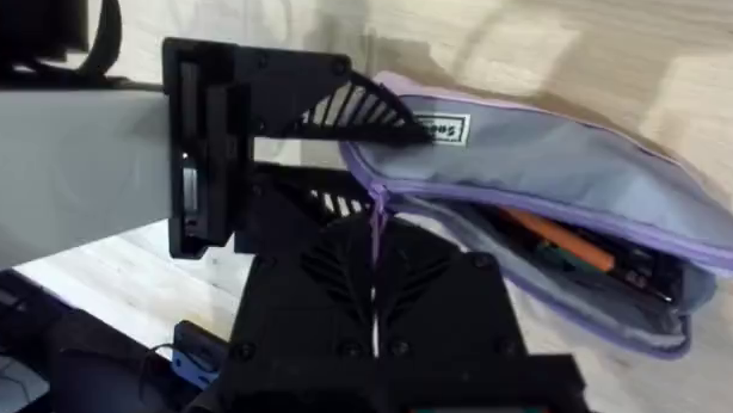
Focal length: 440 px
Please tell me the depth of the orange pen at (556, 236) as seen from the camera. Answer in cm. 24.5 centimeters
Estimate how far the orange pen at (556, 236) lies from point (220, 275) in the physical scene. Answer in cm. 31.7 centimeters
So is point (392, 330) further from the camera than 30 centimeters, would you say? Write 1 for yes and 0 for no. 0
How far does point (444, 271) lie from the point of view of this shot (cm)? 14.2 centimeters
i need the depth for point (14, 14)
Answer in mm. 138 millimeters
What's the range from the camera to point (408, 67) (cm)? 29.7 centimeters
